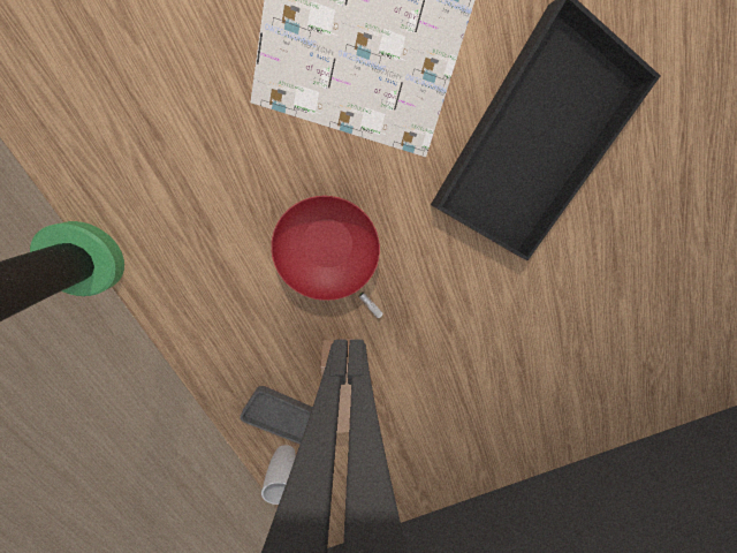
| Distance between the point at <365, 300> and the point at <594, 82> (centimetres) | 38.2 |
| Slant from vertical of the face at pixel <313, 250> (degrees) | 90 |
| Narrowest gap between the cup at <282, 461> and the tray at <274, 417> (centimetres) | 1.9 |
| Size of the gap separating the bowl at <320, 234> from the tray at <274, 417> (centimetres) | 18.1 |
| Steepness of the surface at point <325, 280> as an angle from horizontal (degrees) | 36 |
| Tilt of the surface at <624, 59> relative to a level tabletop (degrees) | 89 |
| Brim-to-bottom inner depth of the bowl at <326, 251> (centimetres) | 3.5 |
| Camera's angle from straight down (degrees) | 21 |
